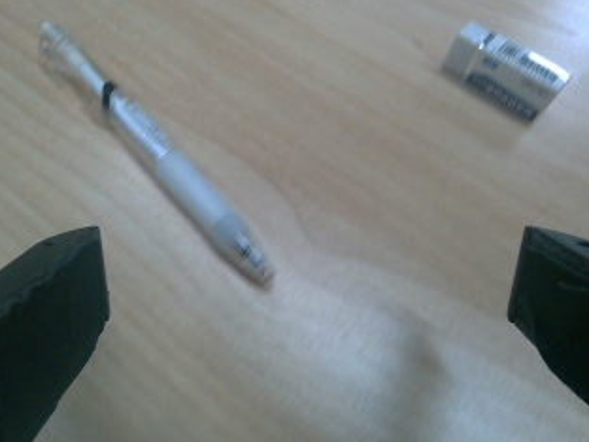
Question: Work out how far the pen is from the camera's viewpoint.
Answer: around 12.9 centimeters

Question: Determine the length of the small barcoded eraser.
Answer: around 4.2 centimeters

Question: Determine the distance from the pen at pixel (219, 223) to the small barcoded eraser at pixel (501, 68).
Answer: around 12.4 centimeters

